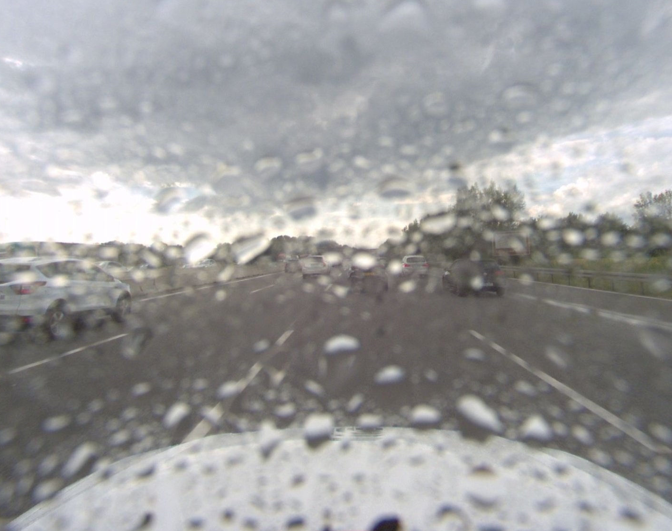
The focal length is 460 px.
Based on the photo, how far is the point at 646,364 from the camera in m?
6.11

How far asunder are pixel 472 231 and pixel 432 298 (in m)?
37.0

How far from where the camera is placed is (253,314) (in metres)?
12.3

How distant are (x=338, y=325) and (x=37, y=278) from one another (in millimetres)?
5947

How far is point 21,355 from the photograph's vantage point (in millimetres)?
7558

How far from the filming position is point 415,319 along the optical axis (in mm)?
11034

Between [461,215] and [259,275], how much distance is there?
25137 mm

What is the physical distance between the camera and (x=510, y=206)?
164 feet

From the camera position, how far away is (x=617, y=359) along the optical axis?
21.3ft

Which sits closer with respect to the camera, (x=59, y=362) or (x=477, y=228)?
(x=59, y=362)

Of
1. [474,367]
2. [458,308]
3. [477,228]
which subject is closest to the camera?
[474,367]

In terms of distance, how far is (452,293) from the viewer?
16.2m

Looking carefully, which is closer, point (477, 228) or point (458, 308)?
point (458, 308)

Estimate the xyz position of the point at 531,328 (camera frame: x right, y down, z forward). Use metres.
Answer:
(3.89, 1.24, 9.15)

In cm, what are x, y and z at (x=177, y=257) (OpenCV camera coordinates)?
(-2653, -143, 7746)

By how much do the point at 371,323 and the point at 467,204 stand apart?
44.2 m

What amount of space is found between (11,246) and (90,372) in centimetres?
3904

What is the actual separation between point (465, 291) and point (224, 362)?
1105cm

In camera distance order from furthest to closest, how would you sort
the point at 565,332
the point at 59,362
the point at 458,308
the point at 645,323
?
the point at 458,308, the point at 645,323, the point at 565,332, the point at 59,362

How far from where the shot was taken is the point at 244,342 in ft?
27.1

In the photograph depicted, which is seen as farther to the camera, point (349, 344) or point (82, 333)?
point (82, 333)

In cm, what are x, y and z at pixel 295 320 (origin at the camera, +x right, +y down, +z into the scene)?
(-96, 129, 1111)

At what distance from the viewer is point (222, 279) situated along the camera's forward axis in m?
33.1
